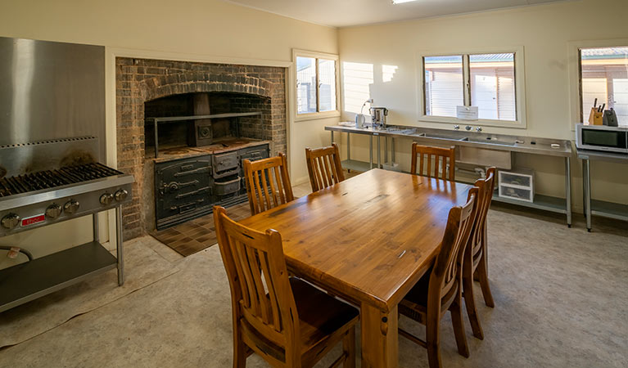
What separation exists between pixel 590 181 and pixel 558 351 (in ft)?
9.31

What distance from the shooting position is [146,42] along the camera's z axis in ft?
11.1

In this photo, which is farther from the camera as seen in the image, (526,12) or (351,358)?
(526,12)

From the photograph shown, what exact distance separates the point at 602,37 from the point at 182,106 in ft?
16.1

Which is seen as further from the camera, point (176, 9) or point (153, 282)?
point (176, 9)

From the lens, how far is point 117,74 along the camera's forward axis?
3.20m

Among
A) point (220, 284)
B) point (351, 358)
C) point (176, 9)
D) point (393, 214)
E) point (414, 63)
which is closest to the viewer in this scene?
point (351, 358)

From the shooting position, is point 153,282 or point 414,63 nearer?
point 153,282

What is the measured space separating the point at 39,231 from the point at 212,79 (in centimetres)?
228

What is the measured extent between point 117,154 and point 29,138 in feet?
2.32

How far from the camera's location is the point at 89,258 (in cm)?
273

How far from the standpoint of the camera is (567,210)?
361cm

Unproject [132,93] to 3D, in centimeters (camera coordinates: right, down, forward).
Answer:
(-179, -89, 333)

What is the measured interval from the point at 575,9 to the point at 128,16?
475 cm

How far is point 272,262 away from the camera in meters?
1.24

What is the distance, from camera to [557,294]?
8.07ft

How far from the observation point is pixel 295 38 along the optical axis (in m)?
5.03

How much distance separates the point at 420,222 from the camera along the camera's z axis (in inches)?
76.6

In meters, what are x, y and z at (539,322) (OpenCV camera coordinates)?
(1.44, 0.89, 2.17)

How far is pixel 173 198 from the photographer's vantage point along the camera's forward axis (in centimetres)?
379

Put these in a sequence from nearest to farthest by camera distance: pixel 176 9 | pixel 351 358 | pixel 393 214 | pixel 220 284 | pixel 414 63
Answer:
pixel 351 358, pixel 393 214, pixel 220 284, pixel 176 9, pixel 414 63

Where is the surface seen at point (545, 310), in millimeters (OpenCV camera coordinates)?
(1567, 856, 2291)

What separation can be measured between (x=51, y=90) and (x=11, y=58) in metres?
0.31
